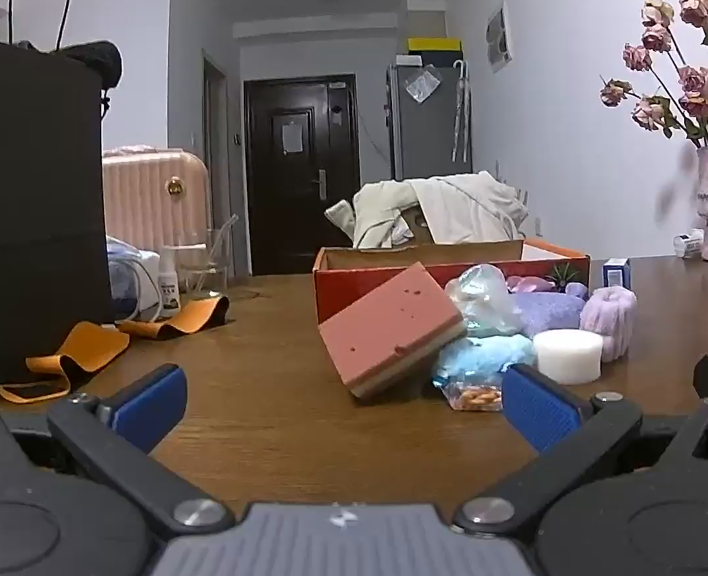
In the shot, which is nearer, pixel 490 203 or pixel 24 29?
pixel 490 203

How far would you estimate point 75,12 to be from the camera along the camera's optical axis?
8.389ft

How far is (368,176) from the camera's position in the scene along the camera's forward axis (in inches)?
194.18

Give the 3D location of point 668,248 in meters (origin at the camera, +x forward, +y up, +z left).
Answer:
(1.147, 0.091, -0.854)

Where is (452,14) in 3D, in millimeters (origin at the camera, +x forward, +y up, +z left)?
(3335, 2076, -770)

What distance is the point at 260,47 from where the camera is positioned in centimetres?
463.5

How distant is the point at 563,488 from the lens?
0.07 meters

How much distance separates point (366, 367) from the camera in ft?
1.15

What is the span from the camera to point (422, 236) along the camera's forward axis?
1456mm

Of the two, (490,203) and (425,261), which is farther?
(490,203)

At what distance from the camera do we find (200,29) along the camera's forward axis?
129.75 inches

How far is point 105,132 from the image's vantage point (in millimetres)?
2723

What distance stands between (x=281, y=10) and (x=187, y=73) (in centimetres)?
160.7

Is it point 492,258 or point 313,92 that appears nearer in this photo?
point 492,258

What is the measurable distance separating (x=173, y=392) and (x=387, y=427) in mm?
212

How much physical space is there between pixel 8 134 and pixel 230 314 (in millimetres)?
365

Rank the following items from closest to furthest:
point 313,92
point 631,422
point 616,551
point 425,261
point 616,551, point 631,422, point 425,261, point 313,92

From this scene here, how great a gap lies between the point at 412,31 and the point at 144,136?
91.45 inches

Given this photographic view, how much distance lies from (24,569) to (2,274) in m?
0.43

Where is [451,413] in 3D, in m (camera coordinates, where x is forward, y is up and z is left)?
(0.333, -0.087, -0.067)

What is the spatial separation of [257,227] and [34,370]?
15.636 ft

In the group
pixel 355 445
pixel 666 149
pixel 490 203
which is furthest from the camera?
pixel 490 203

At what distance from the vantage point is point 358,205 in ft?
4.84
